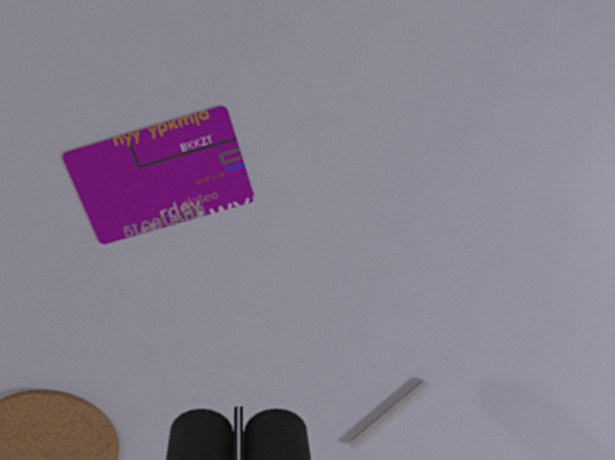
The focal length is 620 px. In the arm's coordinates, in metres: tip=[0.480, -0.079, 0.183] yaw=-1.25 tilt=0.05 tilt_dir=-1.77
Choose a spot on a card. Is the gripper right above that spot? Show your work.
Card: at (160, 175)
Spot straight below the gripper: (221, 153)
Error right in the image ≈ -0.031 m
Error up in the image ≈ -0.012 m
Image right, in the arm's axes = (cos(yaw), sin(yaw)) = (cos(-1.25), sin(-1.25)) = (0.315, -0.949)
Image up, in the arm's axes = (-sin(yaw), cos(yaw)) = (0.949, 0.315)
Move = error right · image right + error up · image up = -0.031 · (0.315, -0.949) + (-0.012) · (0.949, 0.315) = (-0.021, 0.026) m
New position = tip + move = (0.480, -0.079) + (-0.021, 0.026) = (0.459, -0.053) m
Length of the move = √((-0.021)² + 0.026²) = 0.033 m
Lined up (within 0.02 m)? 0.033 ≥ 0.02, so no
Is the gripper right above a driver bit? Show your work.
Driver bit: at (389, 415)
Spot straight below the gripper: (221, 153)
Error right in the image ≈ 0.102 m
Error up in the image ≈ -0.170 m
Image right, in the arm's axes = (cos(yaw), sin(yaw)) = (cos(-1.25), sin(-1.25)) = (0.315, -0.949)
Image up, in the arm's axes = (-sin(yaw), cos(yaw)) = (0.949, 0.315)
Move = error right · image right + error up · image up = 0.102 · (0.315, -0.949) + (-0.170) · (0.949, 0.315) = (-0.129, -0.150) m
New position = tip + move = (0.480, -0.079) + (-0.129, -0.150) = (0.351, -0.229) m
Length of the move = √((-0.129)² + (-0.150)²) = 0.198 m
Lined up (within 0.02 m)? 0.198 ≥ 0.02, so no
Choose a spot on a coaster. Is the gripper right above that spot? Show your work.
Coaster: at (46, 441)
Spot straight below the gripper: (221, 153)
Error right in the image ≈ -0.109 m
Error up in the image ≈ -0.181 m
Image right, in the arm's axes = (cos(yaw), sin(yaw)) = (cos(-1.25), sin(-1.25)) = (0.315, -0.949)
Image up, in the arm's axes = (-sin(yaw), cos(yaw)) = (0.949, 0.315)
Move = error right · image right + error up · image up = -0.109 · (0.315, -0.949) + (-0.181) · (0.949, 0.315) = (-0.206, 0.046) m
New position = tip + move = (0.480, -0.079) + (-0.206, 0.046) = (0.274, -0.033) m
Length of the move = √((-0.206)² + 0.046²) = 0.211 m
Lined up (within 0.02 m)? 0.211 ≥ 0.02, so no
